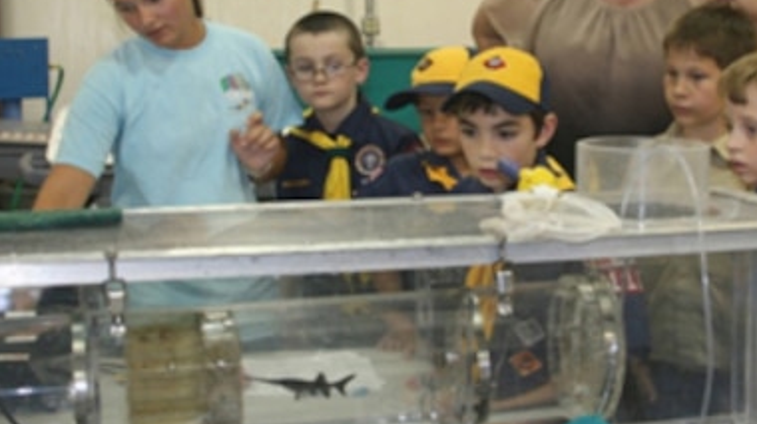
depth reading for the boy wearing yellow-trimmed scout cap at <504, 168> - 3.2 meters
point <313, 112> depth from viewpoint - 3.8 meters
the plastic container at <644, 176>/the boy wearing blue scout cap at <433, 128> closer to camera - the plastic container
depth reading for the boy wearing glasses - 3.8 meters
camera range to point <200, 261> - 2.5 meters
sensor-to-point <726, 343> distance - 2.9 meters
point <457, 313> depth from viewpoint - 2.8 meters
